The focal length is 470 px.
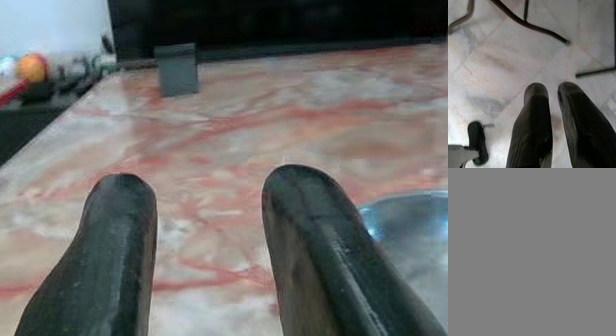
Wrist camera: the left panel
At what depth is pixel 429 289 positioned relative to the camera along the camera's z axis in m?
0.299

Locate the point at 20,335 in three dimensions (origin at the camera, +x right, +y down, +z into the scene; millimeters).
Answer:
(-30, 25, 65)

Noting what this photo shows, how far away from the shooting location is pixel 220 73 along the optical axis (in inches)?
34.97

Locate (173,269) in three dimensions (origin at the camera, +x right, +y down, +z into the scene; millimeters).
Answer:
(-38, 75, 341)

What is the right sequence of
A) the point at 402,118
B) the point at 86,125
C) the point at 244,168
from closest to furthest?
the point at 244,168 < the point at 402,118 < the point at 86,125

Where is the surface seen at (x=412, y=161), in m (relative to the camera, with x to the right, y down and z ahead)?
(0.184, -0.006, 0.472)

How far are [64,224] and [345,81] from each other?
0.520m

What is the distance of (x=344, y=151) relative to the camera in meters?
0.508

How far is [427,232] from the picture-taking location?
0.334 meters

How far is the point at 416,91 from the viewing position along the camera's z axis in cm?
67.3

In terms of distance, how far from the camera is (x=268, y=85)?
30.67 inches

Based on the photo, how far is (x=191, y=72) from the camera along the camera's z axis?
0.773m

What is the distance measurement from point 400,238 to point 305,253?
27.9cm

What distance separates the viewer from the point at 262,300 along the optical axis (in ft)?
0.996

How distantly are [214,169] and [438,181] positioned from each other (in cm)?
21.1

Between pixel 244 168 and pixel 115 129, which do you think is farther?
pixel 115 129

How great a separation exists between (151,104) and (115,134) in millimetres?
130

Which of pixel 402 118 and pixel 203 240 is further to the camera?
pixel 402 118

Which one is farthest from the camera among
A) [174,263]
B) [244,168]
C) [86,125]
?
[86,125]

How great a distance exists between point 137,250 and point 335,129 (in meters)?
0.518

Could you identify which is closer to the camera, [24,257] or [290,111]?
[24,257]

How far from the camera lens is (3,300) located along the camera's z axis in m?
0.320

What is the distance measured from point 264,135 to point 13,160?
0.322 metres
